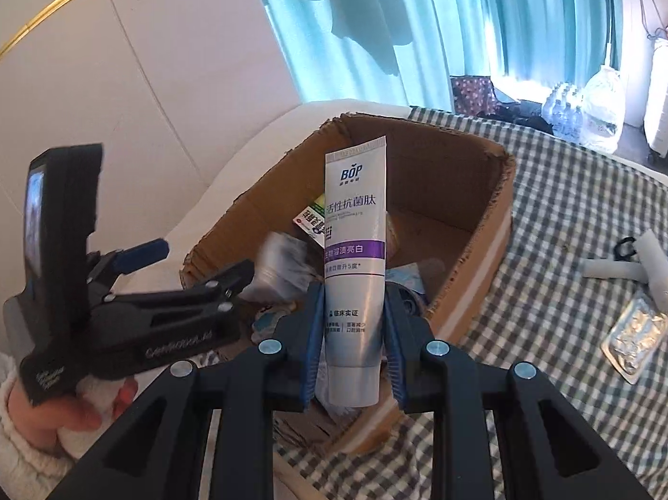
The tube at pixel column 356, row 172 measures 0.02 m across.
Judging by eye, the tube at pixel column 356, row 172 is 0.13 m from the camera.
